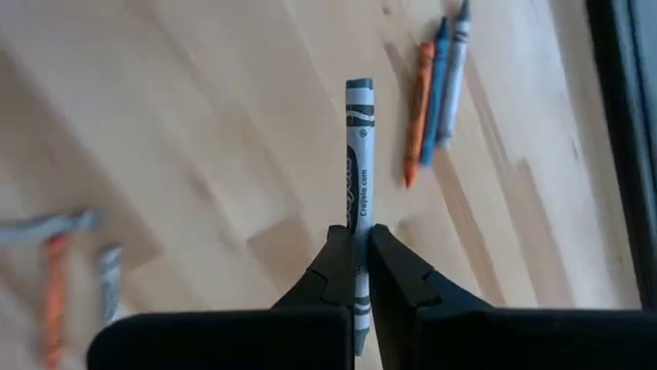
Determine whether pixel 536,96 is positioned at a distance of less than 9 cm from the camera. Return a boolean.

false

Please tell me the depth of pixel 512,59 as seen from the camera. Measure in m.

0.217 m

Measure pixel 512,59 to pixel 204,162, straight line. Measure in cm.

20.7 cm

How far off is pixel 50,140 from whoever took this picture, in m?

0.173 m

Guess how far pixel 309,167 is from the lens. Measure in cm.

20.7 cm

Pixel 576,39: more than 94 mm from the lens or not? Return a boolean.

true

